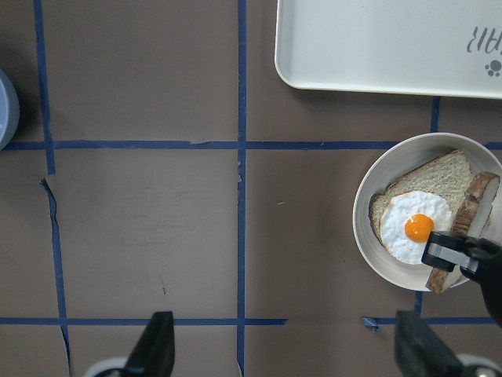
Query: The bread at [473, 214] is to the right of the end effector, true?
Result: Yep
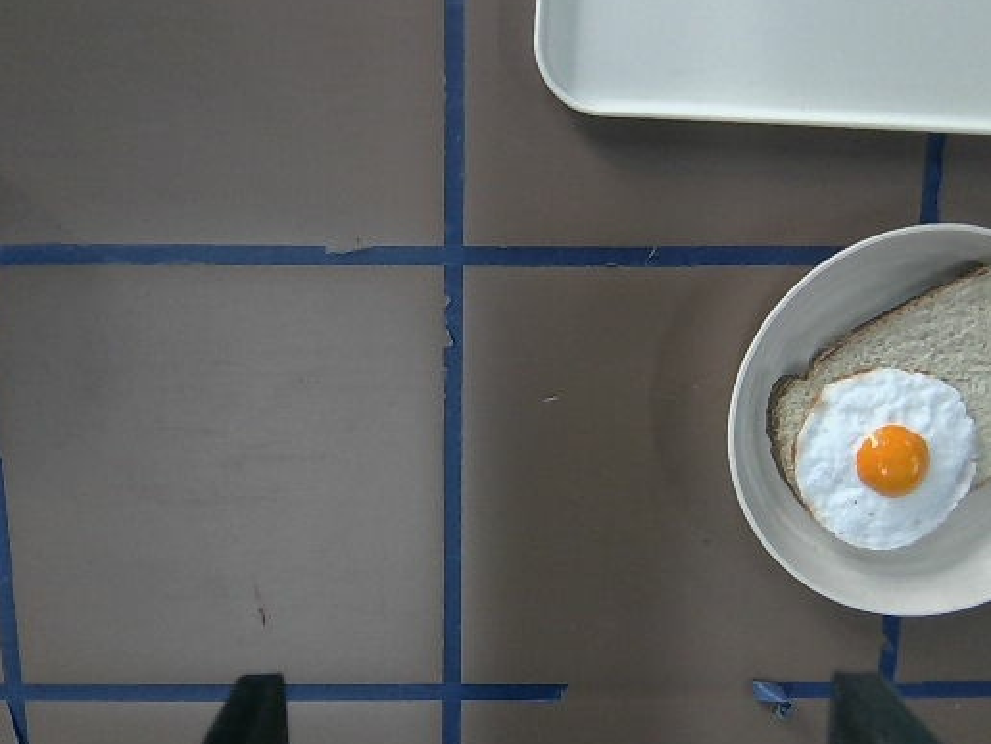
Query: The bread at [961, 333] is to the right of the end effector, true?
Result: Yep
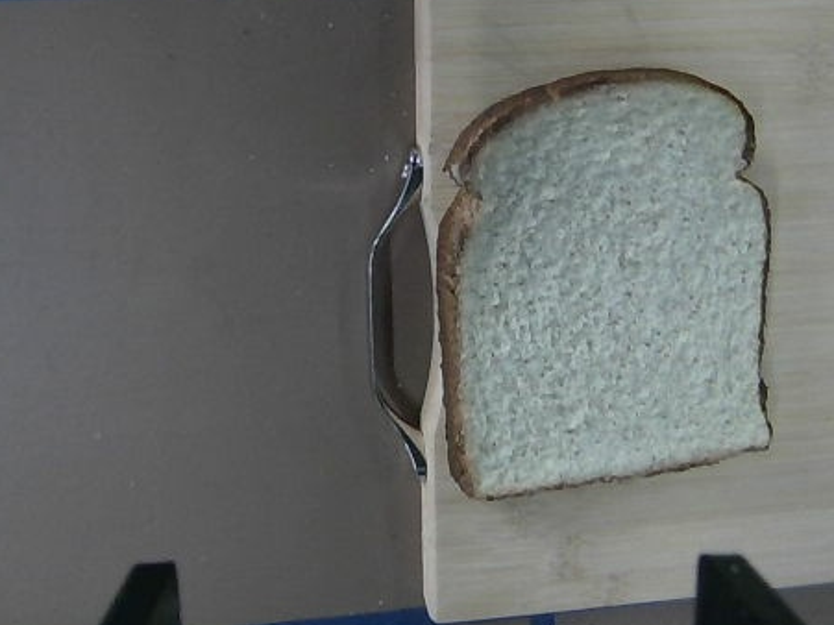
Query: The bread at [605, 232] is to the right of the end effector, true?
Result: Yep
